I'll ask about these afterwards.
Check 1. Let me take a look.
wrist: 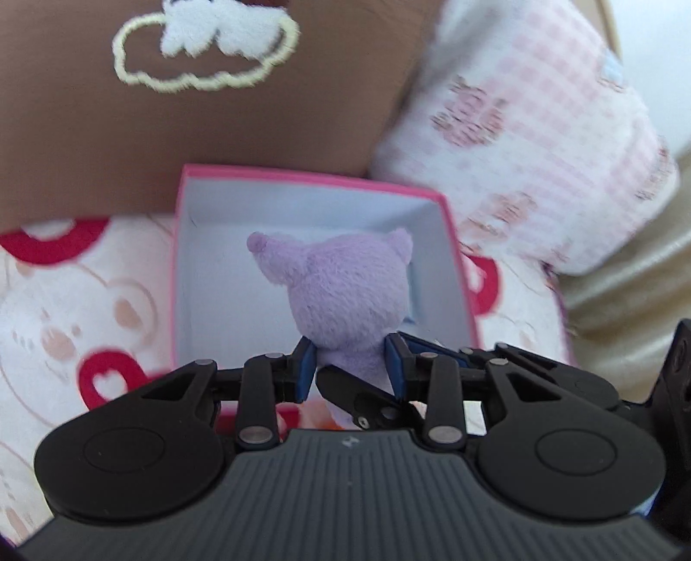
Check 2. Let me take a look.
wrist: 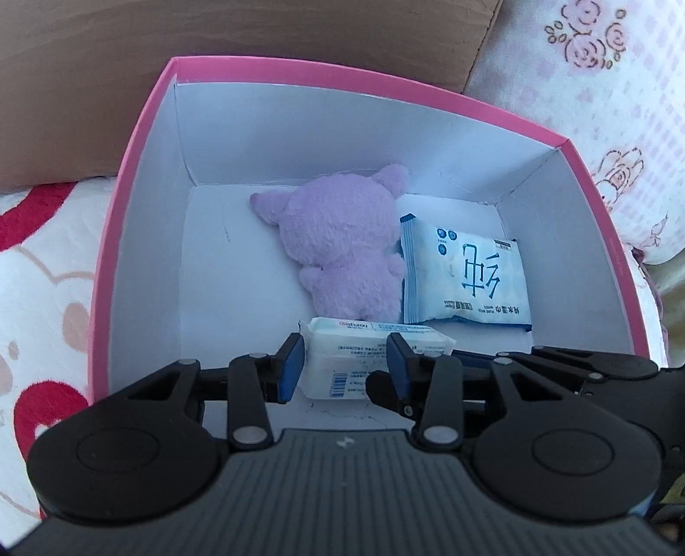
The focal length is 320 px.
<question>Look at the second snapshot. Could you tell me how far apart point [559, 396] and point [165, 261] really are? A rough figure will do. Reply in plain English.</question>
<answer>My estimate is 0.18 m.</answer>
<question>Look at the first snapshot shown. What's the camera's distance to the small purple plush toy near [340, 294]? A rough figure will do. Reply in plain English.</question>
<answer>About 0.14 m.</answer>
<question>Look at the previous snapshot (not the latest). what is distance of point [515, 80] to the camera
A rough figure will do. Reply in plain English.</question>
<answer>That's 0.25 m.</answer>
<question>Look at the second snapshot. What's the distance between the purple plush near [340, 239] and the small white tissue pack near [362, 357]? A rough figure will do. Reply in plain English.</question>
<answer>Straight line: 0.07 m.</answer>
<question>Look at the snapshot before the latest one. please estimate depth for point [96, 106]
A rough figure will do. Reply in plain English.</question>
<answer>0.19 m.</answer>
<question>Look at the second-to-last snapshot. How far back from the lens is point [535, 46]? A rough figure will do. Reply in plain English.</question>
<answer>The depth is 0.22 m.</answer>
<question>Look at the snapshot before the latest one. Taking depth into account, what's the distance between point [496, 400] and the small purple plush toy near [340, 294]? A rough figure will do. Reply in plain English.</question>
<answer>It comes to 0.08 m.</answer>
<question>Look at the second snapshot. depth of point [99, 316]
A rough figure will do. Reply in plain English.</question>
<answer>Depth: 0.07 m.</answer>
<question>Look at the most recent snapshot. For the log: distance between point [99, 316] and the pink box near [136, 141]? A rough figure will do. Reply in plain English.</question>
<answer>That's roughly 0.07 m.</answer>
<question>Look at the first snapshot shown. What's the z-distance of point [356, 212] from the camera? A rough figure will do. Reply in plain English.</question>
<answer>It's roughly 0.38 m from the lens.</answer>
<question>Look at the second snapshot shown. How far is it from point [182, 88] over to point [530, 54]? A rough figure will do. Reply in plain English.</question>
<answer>Approximately 0.24 m.</answer>
